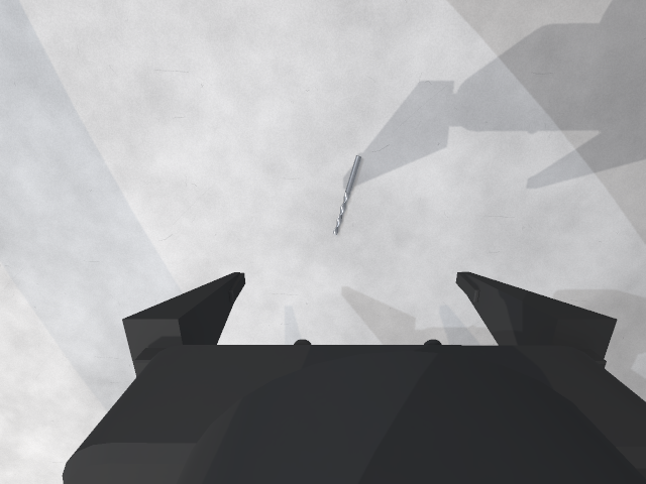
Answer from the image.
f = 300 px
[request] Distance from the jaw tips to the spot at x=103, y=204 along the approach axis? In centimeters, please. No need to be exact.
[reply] I'd say 7 centimeters.
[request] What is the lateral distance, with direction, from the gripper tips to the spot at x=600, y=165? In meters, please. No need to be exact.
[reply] Looks like 0.16 meters right.
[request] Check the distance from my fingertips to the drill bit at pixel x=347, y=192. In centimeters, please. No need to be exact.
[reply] Something like 7 centimeters.
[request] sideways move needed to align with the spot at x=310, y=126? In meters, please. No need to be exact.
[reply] About 0.02 meters left.
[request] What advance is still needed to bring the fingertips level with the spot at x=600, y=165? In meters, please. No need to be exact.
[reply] 0.06 meters in the pointing direction.
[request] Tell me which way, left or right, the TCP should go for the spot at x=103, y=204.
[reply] Left!
